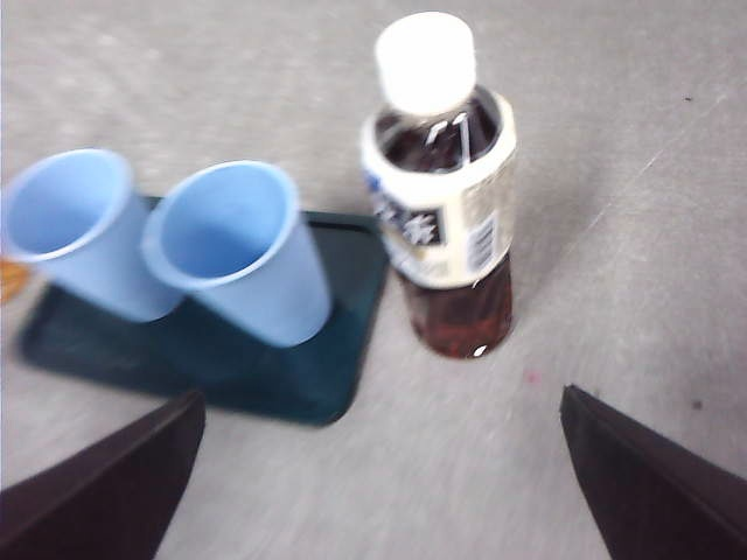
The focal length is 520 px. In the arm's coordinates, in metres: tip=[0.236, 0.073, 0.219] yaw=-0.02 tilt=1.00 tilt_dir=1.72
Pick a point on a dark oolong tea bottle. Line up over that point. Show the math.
Dark oolong tea bottle: at (444, 221)
Going straight down, the gripper lands at: (474, 544)
Error right in the image: about 0.012 m (measured in the arm's xy plane; from this camera angle, the point appears left of the landing spot)
Error up in the image: about 0.090 m
Image right, in the arm's axes = (cos(yaw), sin(yaw)) = (cos(-0.02), sin(-0.02)) = (1.000, -0.020)
Image up, in the arm's axes = (-sin(yaw), cos(yaw)) = (0.020, 1.000)
Move = error right * image right + error up * image up = 0.012 * (1.000, -0.020) + 0.090 * (0.020, 1.000) = (0.014, 0.090) m
New position = tip + move = (0.236, 0.073) + (0.014, 0.090) = (0.250, 0.163) m
Length of the move = sqrt(0.014^2 + 0.090^2) = 0.091 m
Lined up before moving (within 0.02 m)? 0.091 >= 0.02, so no
